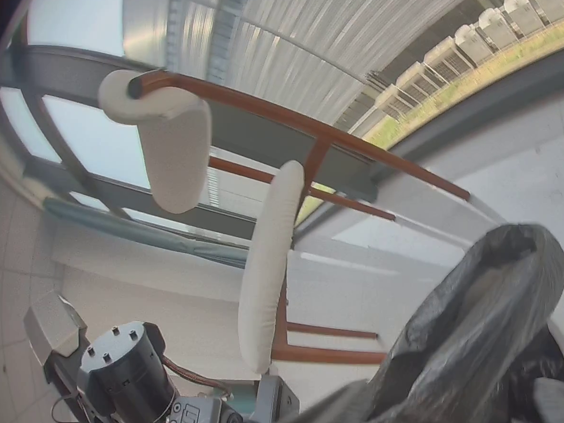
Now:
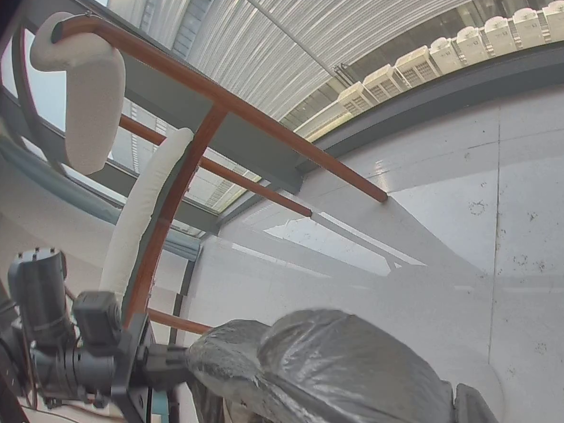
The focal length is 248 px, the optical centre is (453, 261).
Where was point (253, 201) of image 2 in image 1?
[329, 213]
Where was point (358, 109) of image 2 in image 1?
[422, 118]
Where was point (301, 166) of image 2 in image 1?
[375, 176]
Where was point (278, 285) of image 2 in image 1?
[373, 284]
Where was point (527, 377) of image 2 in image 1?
out of view
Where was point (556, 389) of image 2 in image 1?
out of view
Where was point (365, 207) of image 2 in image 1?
[448, 207]
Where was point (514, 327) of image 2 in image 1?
out of view
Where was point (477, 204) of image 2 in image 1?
[555, 192]
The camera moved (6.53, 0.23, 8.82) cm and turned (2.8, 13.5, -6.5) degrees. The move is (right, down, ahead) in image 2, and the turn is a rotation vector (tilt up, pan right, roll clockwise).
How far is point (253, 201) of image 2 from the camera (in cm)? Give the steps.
Same point in image 1: (329, 213)
Lens distortion: too large to triangulate
Depth ≈ 113.6 cm
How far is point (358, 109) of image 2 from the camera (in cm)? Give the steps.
Same point in image 1: (422, 118)
Lens distortion: too large to triangulate
Depth ≈ 70.3 cm
